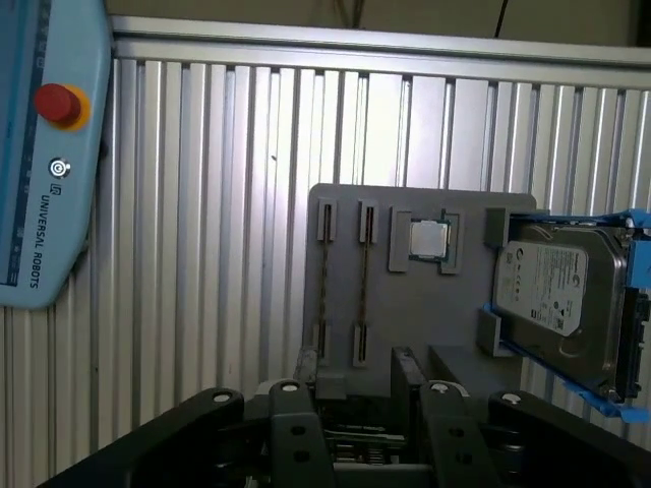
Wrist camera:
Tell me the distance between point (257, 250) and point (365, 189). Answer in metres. Roughly 0.113 m.
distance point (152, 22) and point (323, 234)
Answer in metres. Roughly 0.238 m in a straight line.
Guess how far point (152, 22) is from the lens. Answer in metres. The camera is 0.347 m from point (152, 22).
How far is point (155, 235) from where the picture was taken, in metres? The camera is 0.367 m from point (155, 235).
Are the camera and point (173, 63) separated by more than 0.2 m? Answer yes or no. Yes
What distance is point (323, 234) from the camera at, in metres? It's about 0.355 m away.
